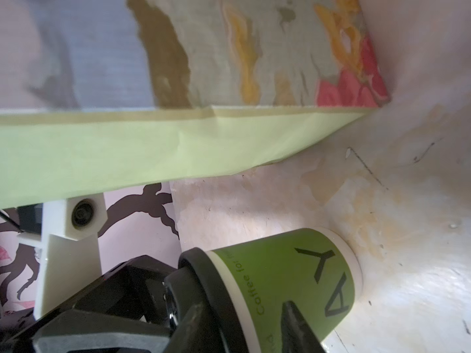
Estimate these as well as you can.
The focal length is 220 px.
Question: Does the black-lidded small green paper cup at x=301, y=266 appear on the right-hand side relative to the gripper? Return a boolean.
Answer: true

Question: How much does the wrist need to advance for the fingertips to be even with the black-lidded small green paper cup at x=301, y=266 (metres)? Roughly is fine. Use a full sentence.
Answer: The remaining forward travel before the fingers are even with the black-lidded small green paper cup at x=301, y=266 is 0.04 metres.

